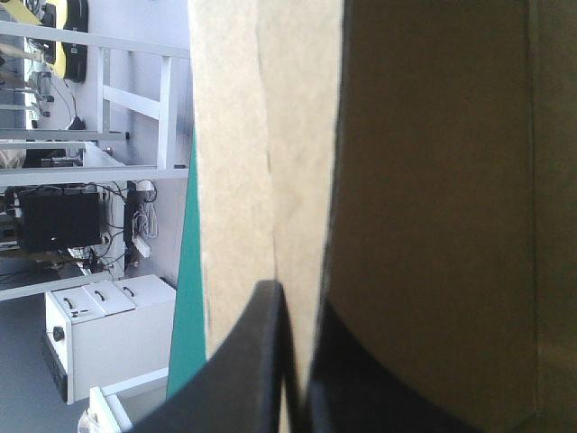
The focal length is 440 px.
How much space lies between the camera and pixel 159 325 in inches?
107.02

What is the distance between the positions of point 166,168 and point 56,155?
1.807 metres

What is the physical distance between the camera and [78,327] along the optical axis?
8.051 feet

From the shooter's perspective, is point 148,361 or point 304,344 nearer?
point 304,344

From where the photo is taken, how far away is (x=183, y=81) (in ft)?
8.886

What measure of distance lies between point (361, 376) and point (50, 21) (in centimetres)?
472.4

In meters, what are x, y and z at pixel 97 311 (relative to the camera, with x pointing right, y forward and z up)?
(-1.070, 2.570, -0.672)

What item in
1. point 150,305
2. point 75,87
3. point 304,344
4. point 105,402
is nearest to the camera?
point 304,344

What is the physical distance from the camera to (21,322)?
11.802ft

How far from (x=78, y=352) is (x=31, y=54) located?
3.090 m

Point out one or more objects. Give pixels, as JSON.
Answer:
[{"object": "board", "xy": [434, 180]}]

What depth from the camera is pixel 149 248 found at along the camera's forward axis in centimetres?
313.0

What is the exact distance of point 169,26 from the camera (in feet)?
8.682

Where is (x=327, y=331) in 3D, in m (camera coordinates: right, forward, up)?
(0.008, 0.088, -0.027)

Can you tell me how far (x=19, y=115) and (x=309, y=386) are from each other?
545.1 cm

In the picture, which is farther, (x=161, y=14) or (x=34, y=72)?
(x=34, y=72)

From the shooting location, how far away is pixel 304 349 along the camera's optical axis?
0.087 meters

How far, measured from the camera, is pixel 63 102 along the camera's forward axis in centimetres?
442.4
